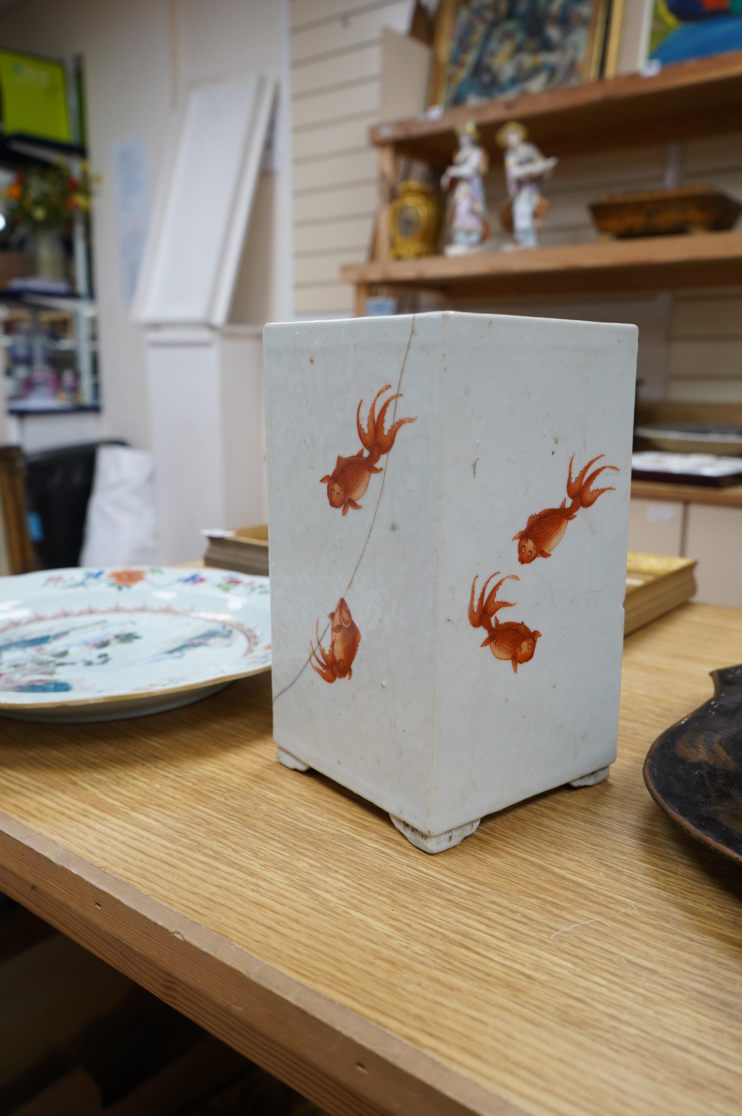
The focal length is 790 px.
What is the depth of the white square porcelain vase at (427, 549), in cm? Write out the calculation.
Opposite edges: (441, 311), (441, 851)
Physical size ≈ 26.8 cm
Size in the image = 851 - 311 = 540 px
Distance from the camera = focal length × physical size / size in the image = 790 × 26.8 / 540 = 39.2 cm
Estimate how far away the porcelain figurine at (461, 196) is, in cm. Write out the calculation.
Opposite edges: (463, 123), (465, 253)
Physical size ≈ 35.0 cm
Size in the image = √((465 - 463)² + (253 - 123)²) = 130 px
Distance from the camera = focal length × physical size / size in the image = 790 × 35.0 / 130 = 212.7 cm
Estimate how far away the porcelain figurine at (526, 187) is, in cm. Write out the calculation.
Opposite edges: (518, 122), (531, 247)
Physical size ≈ 32.1 cm
Size in the image = √((531 - 518)² + (247 - 122)²) = 126 px
Distance from the camera = focal length × physical size / size in the image = 790 × 32.1 / 126 = 201.3 cm
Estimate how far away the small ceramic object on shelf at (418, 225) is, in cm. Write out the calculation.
Opposite edges: (414, 180), (414, 258)
Physical size ≈ 22.0 cm
Size in the image = 258 - 180 = 78 px
Distance from the camera = focal length × physical size / size in the image = 790 × 22.0 / 78 = 222.8 cm
